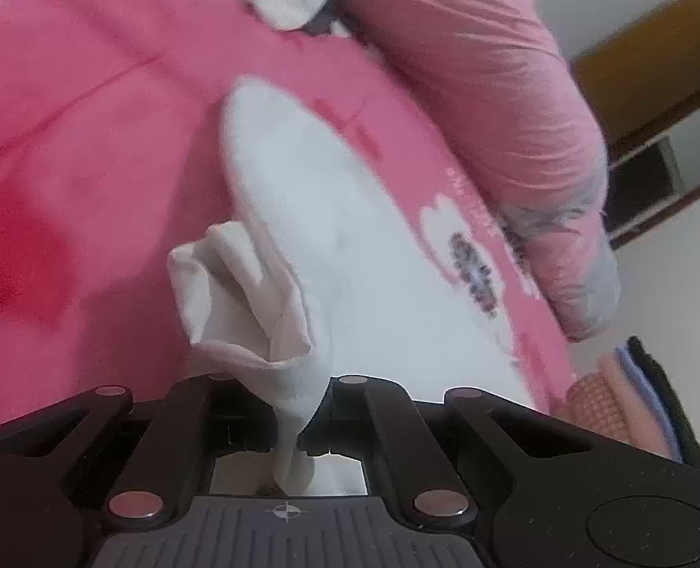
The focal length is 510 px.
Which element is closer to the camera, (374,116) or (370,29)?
(374,116)

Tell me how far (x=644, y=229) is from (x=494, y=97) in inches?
68.02

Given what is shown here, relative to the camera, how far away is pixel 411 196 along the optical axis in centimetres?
56.4

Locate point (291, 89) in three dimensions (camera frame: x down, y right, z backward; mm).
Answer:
(-163, -47, -413)

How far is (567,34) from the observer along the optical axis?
224.1 centimetres

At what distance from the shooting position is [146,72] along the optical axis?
23.0 cm

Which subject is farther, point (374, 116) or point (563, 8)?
point (563, 8)

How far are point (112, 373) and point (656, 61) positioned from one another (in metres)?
2.761

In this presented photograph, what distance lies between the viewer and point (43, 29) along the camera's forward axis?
6.78 inches

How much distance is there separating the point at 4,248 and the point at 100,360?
0.149 feet

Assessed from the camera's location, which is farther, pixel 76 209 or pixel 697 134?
pixel 697 134

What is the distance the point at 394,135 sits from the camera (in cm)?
62.2

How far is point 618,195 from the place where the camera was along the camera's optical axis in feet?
9.741

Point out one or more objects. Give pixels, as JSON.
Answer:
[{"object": "white cloth garment", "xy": [322, 222]}]

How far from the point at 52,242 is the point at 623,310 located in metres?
2.127

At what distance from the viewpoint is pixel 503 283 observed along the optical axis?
77.3 cm

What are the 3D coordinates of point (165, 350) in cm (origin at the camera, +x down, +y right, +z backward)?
(2.4, -6.4, -17.1)

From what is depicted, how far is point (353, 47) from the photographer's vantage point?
2.214ft
